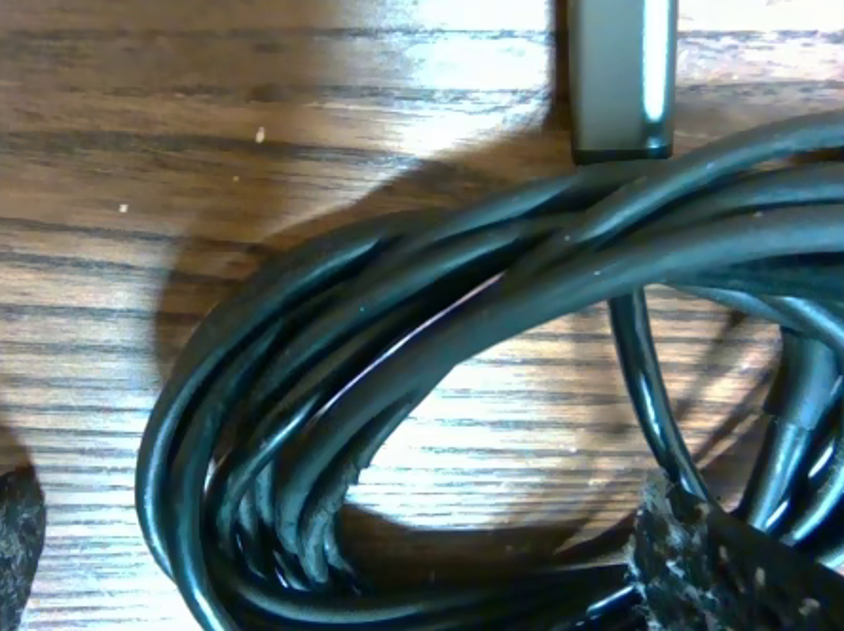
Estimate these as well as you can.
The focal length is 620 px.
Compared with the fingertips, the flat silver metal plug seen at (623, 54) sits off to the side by 3.3 cm right.
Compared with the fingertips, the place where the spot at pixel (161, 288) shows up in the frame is higher.
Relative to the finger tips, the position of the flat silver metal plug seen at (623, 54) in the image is higher.
